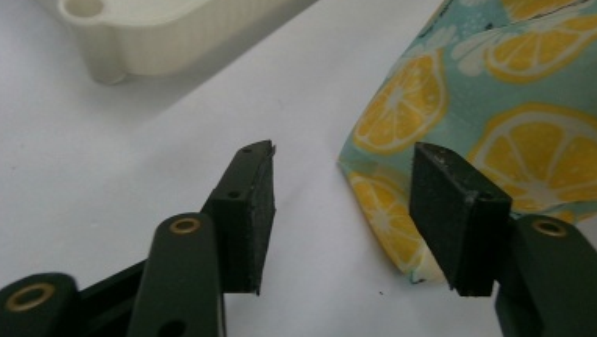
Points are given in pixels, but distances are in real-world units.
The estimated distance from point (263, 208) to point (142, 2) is 15 centimeters.
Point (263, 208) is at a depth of 9 centimeters.
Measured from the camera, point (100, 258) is 13 centimeters away.
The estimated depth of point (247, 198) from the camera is 8 centimeters.
